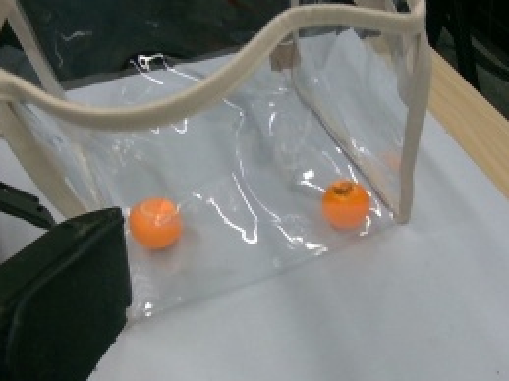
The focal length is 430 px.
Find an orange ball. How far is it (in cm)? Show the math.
Location: (156, 222)
Opposite edges: (155, 199), (155, 248)
Span in the image = 248 - 199 = 49 px
Real span: about 4.0 cm
Depth = focal length * real span / span in the image = 430 * 4.0 / 49 = 35.1 cm
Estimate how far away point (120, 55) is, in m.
0.416
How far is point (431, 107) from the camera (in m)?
0.496
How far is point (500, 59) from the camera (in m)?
1.526
